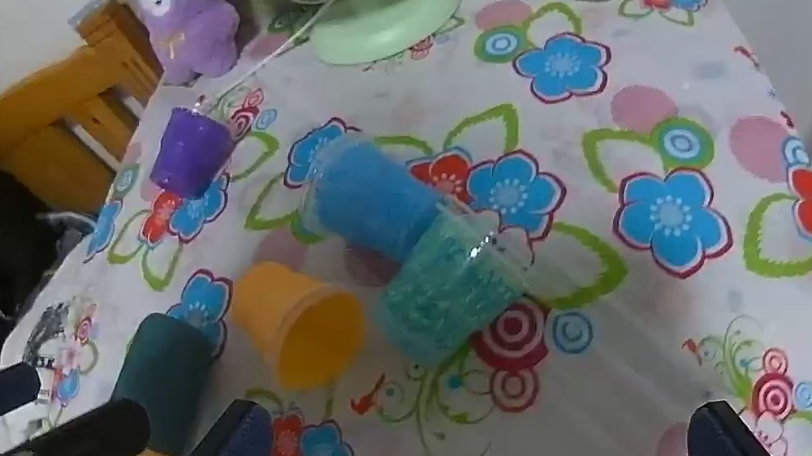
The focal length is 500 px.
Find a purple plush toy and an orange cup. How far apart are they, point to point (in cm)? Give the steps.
Purple plush toy: at (187, 17), depth ≈ 46.1 cm
Orange cup: at (282, 317), depth ≈ 26.0 cm
Offset in the image plane ≈ 39.4 cm
Depth offset = 46.1 - 26.0 = 20.1 cm
Distance = √(offset in the image plane² + depth offset²) = √(39.4² + 20.1²) = 44.2 cm
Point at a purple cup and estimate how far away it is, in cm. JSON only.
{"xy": [196, 145], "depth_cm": 40.5}
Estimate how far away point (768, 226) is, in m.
0.298
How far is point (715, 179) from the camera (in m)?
0.324
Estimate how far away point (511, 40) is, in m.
0.435
